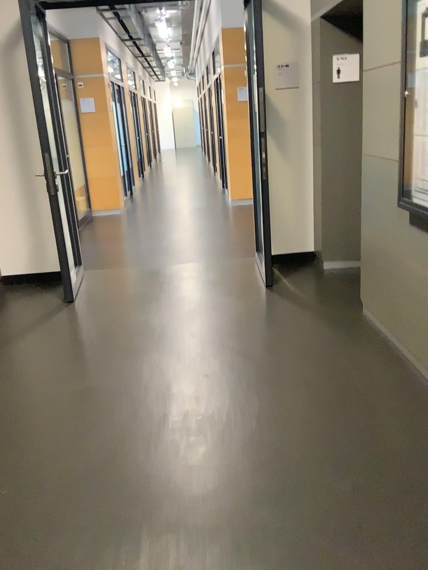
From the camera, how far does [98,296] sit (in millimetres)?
4606

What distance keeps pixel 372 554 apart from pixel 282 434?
747 millimetres

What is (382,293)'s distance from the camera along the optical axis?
334 cm

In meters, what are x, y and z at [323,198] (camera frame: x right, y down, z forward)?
(0.97, -0.76, 4.78)

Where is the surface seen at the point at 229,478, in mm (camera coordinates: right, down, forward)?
(61, 781, 2226)

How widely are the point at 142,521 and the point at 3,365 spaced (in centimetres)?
177

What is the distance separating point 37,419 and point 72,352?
82 centimetres

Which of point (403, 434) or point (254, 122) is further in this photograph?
point (254, 122)

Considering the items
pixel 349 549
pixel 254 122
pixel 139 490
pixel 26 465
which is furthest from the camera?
pixel 254 122

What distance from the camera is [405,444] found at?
236 cm

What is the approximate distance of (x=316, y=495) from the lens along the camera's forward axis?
2092mm

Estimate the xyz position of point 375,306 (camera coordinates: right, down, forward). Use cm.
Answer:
(105, 14, 354)

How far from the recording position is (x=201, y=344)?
11.5 feet

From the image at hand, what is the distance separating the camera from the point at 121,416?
2.72 meters

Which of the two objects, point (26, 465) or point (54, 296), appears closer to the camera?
point (26, 465)

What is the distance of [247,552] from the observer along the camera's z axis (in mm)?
1847

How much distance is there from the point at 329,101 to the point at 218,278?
5.81 ft

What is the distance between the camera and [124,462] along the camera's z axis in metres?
2.36

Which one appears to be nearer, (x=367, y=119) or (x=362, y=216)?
(x=367, y=119)

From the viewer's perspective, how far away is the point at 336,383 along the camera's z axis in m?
2.90

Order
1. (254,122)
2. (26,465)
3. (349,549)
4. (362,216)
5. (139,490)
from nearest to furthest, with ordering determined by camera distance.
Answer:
(349,549), (139,490), (26,465), (362,216), (254,122)

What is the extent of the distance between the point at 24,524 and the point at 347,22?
3.97 m

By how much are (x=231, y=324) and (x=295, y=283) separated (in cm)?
98
